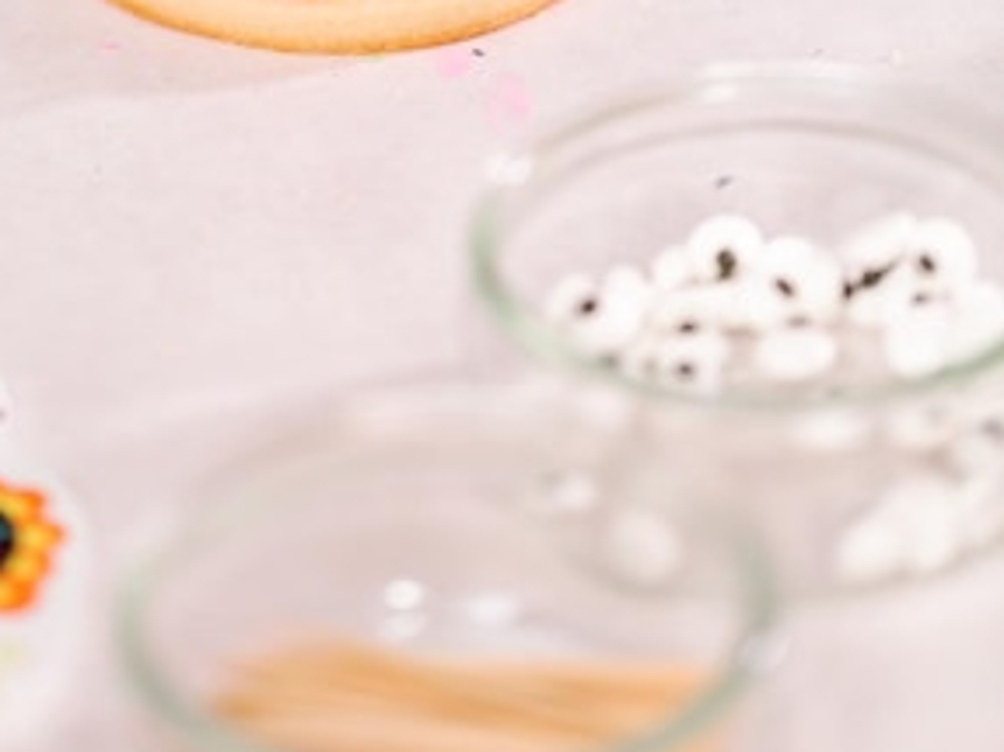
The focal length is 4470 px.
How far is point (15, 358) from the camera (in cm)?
65.5
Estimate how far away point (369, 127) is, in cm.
70.7
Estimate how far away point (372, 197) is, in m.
0.688
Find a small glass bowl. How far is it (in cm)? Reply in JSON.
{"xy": [474, 606], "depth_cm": 58.7}
